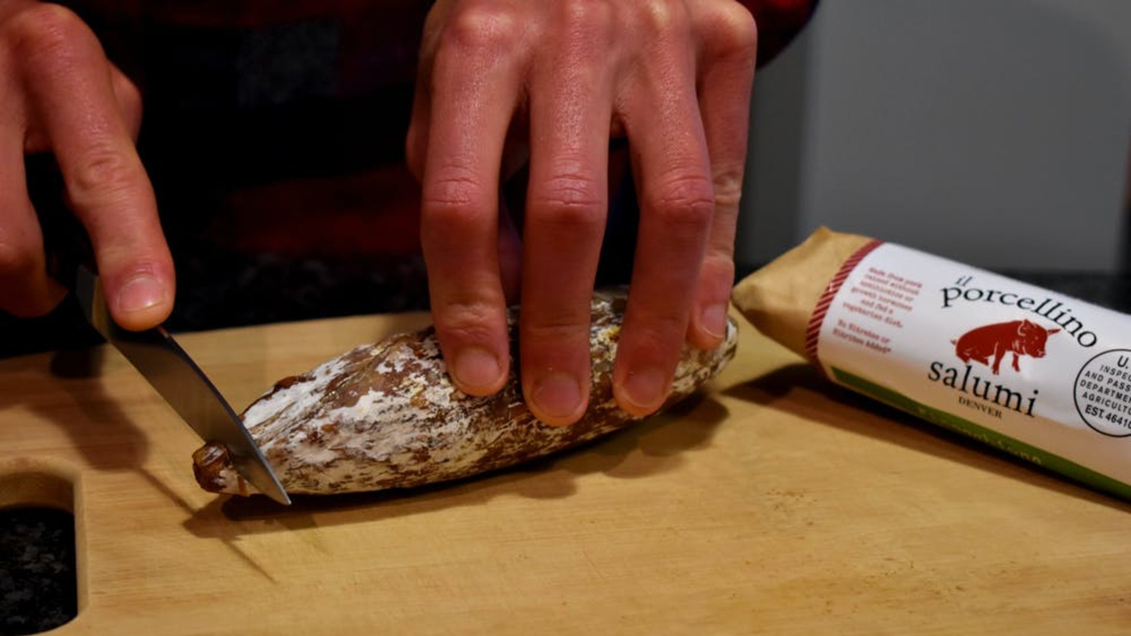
Prompt: More than 900 mm between the camera and the knife?
Response: No.

Prompt: How far does point 473,98 lie from the point of view of this shot in millimeters?
Response: Close to 433 mm.

Prompt: Need depth of point 210,166 from the camera. Measure in millimeters.
Response: Approximately 602 mm.

Prompt: closest to cam between point 795,515 and point 190,246?
Response: Point 795,515 sits closer.

Prompt: Distance of point 210,166 relative to the knife seen at 181,385 in millimeters?
Response: About 183 mm, straight-line.

Prompt: Straight-line distance, point 795,515 to point 473,98 in millimeters?
Response: Roughly 135 mm.

